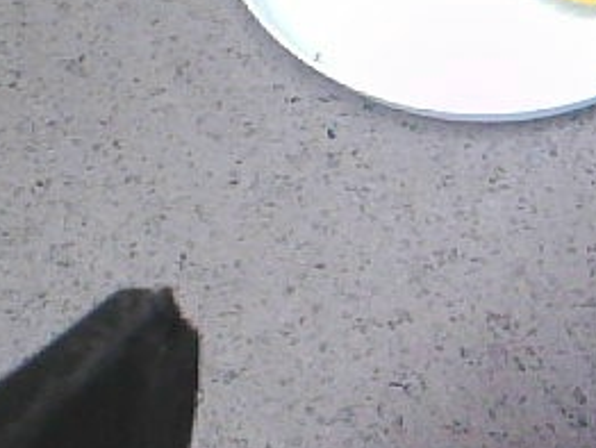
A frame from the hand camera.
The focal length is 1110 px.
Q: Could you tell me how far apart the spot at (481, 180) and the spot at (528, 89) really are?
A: As the crow flies, the spot at (481, 180) to the spot at (528, 89) is 3.2 cm.
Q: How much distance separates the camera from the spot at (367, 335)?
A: The range from the camera to the spot at (367, 335) is 31.6 cm.
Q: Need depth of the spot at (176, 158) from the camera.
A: The spot at (176, 158) lies at roughly 35.4 cm from the camera.
